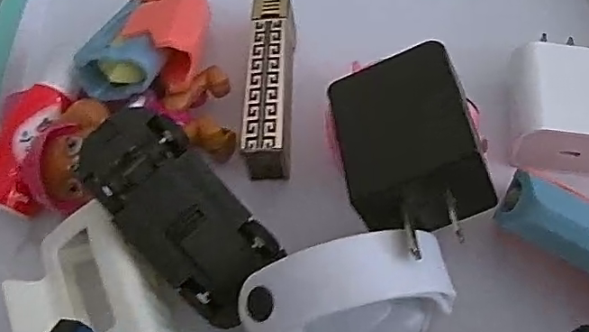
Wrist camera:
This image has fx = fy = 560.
Q1. In the picture, if the white plastic clip @ (100,292) slid a little to the left, would the sideways gap between the white plastic clip @ (100,292) and the black charger @ (411,139) widen?
(A) yes (B) no
A1. (A)

Q2. Packing a shelf left to right in the order shown in the photo, does the black charger @ (411,139) go in after or before the white plastic clip @ (100,292)?
(A) before (B) after
A2. (B)

